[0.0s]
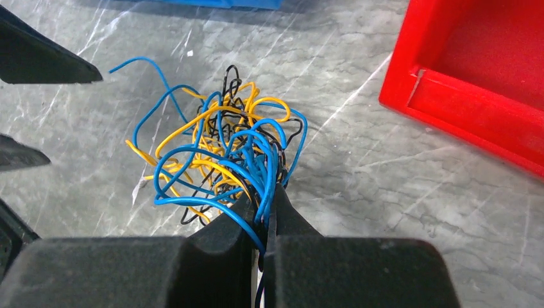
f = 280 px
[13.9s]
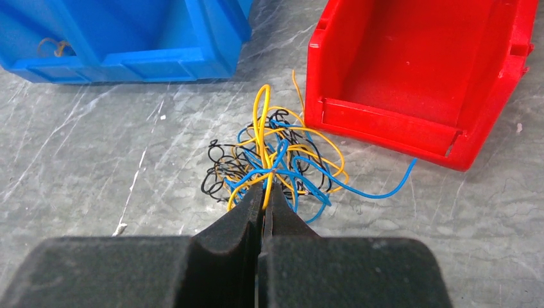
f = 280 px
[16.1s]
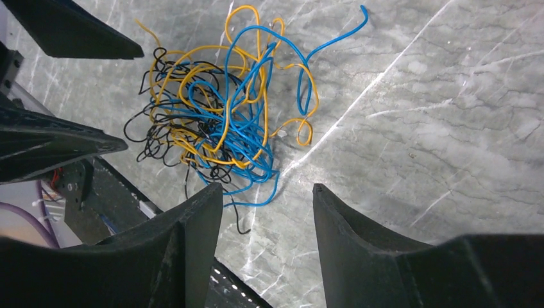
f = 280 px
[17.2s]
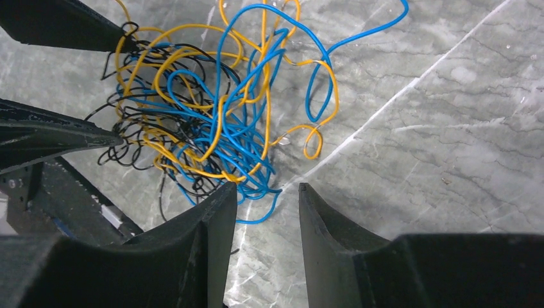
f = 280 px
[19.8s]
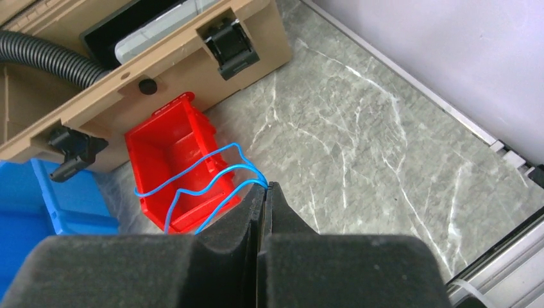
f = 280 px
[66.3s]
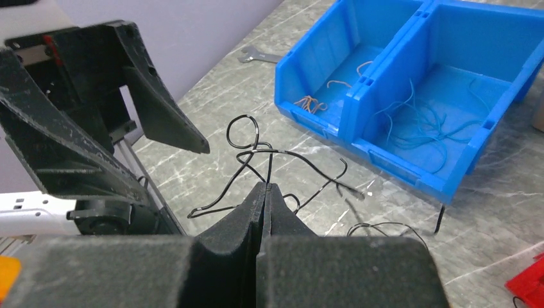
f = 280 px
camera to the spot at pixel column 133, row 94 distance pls 23 cm
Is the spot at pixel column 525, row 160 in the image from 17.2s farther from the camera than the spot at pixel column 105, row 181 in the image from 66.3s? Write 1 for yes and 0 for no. 0
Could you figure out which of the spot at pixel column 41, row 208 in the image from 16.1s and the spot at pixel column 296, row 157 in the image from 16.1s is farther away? the spot at pixel column 41, row 208 in the image from 16.1s
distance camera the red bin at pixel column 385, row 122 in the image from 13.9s 20 cm
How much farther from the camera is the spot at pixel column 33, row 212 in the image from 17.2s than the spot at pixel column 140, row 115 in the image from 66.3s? 7 cm
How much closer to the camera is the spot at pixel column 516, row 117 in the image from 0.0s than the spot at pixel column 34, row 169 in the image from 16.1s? 7 cm
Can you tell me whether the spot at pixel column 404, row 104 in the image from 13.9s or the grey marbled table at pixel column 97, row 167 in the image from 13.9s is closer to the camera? the spot at pixel column 404, row 104 in the image from 13.9s
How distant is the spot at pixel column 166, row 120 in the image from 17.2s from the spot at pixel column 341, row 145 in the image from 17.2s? 13 cm
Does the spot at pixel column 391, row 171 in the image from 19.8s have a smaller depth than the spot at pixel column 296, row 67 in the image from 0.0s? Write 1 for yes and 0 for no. 0
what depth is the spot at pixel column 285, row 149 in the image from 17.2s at 17 cm
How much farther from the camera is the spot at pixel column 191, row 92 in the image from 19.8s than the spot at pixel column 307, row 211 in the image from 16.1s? 23 cm
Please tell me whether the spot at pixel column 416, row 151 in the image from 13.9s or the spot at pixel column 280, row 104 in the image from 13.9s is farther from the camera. the spot at pixel column 280, row 104 in the image from 13.9s
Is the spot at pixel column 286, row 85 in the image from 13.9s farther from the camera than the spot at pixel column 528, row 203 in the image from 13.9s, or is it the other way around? the spot at pixel column 286, row 85 in the image from 13.9s
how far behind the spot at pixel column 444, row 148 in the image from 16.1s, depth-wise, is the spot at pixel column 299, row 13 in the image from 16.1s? 4 cm
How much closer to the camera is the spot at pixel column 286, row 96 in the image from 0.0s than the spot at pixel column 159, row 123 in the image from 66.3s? 4 cm
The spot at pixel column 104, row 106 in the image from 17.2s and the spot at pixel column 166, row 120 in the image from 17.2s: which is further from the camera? the spot at pixel column 104, row 106 in the image from 17.2s
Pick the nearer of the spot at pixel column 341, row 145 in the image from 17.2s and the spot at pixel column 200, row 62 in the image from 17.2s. the spot at pixel column 341, row 145 in the image from 17.2s
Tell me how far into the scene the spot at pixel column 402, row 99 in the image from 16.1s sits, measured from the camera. 17 cm
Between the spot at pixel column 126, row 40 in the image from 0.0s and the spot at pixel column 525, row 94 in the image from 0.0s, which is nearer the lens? the spot at pixel column 525, row 94 in the image from 0.0s
